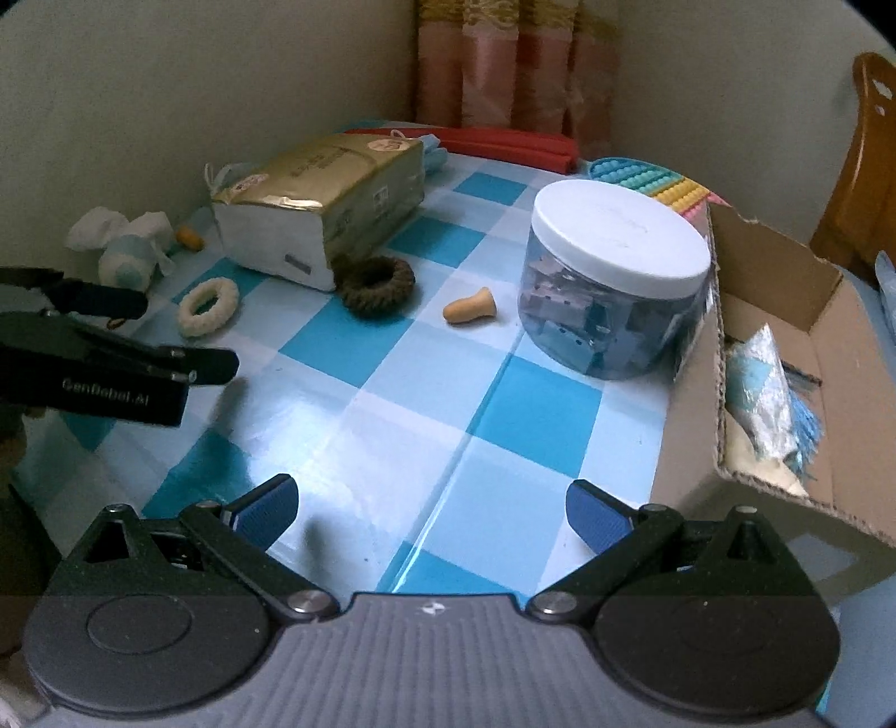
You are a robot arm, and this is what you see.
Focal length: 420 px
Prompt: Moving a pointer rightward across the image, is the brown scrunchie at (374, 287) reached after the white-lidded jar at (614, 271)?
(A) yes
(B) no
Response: (B) no

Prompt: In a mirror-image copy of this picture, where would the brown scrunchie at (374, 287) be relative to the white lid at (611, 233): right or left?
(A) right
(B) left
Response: (A) right

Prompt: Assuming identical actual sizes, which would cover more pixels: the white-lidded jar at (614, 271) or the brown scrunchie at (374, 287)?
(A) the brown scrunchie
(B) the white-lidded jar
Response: (B) the white-lidded jar

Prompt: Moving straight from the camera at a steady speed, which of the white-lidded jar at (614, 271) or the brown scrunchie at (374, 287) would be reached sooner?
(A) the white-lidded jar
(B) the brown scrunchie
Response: (A) the white-lidded jar

